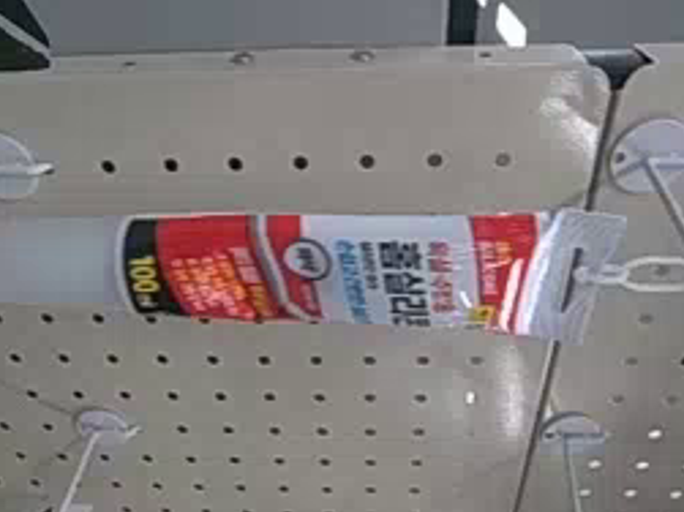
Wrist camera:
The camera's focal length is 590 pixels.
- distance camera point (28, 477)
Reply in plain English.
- In camera coordinates, point (28, 477) has a depth of 15.5 in.
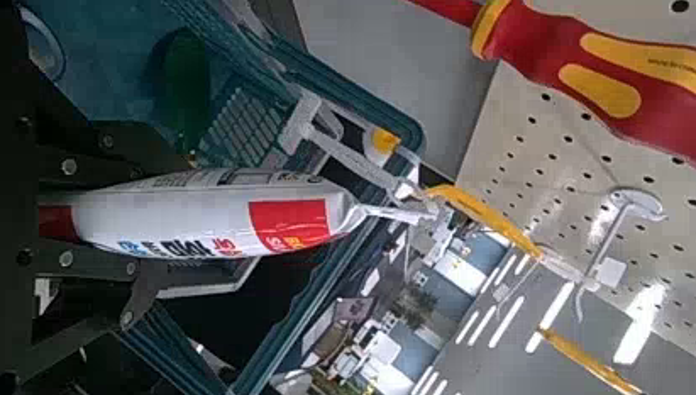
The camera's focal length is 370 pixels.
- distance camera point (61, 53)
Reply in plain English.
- In camera coordinates, point (61, 53) has a depth of 11.7 in.
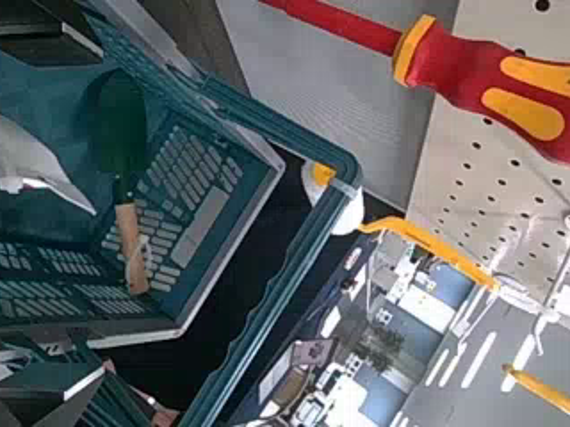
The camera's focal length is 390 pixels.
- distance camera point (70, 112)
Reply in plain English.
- In camera coordinates, point (70, 112) has a depth of 14.4 in.
